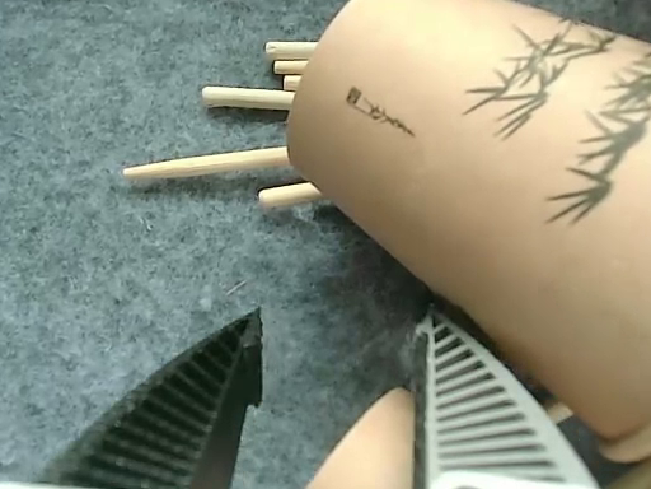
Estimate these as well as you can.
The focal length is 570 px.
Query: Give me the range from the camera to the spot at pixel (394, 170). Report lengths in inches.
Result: about 4.0 in
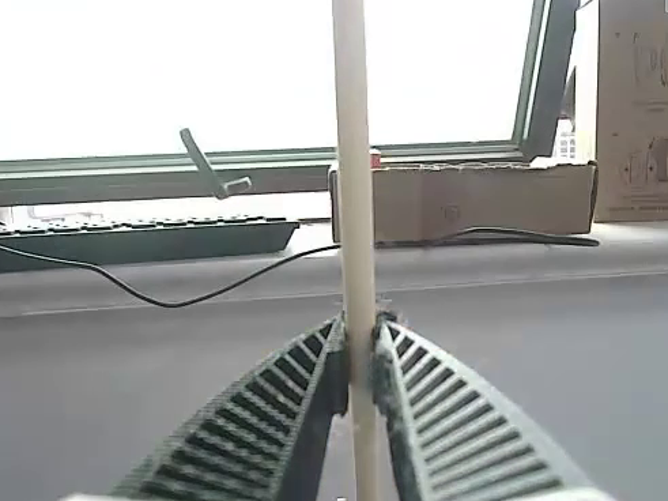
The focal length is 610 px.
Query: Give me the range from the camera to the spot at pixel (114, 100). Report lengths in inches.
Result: about 29.2 in
